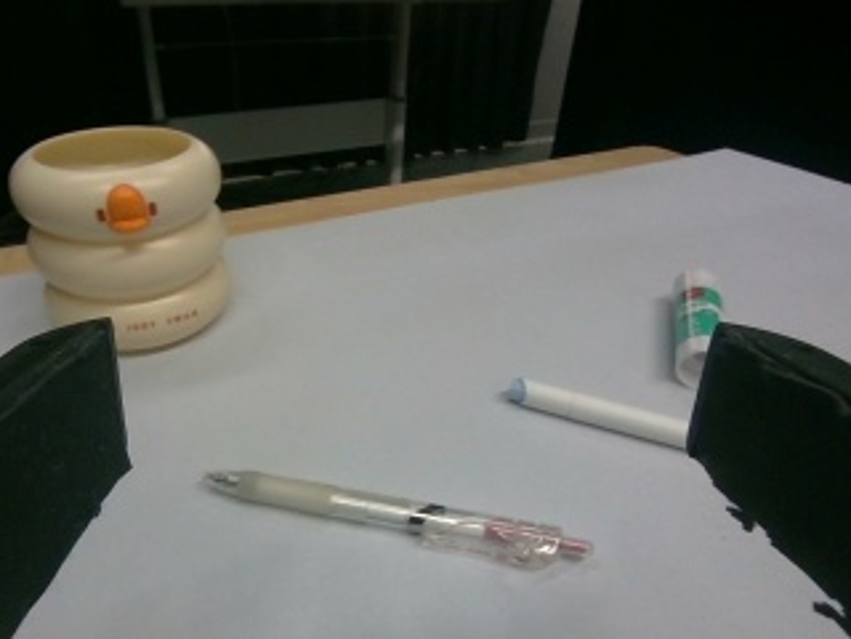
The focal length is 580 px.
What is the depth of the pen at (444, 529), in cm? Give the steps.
Actual span ~ 14.8 cm
Endpoints: (209, 486), (585, 556)
Span in the image = sqrt((585 - 209)**2 + (556 - 486)**2) = 382 px
Depth = focal length * actual span / span in the image = 580 * 14.8 / 382 = 22.5 cm
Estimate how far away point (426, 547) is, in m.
0.22
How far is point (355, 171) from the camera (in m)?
2.32
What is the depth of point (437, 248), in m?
0.43
